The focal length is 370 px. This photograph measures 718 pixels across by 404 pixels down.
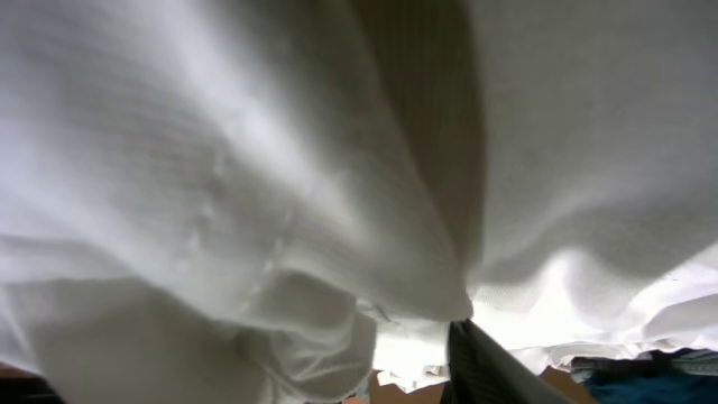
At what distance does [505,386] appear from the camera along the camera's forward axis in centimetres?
6.0

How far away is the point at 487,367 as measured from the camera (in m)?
0.07
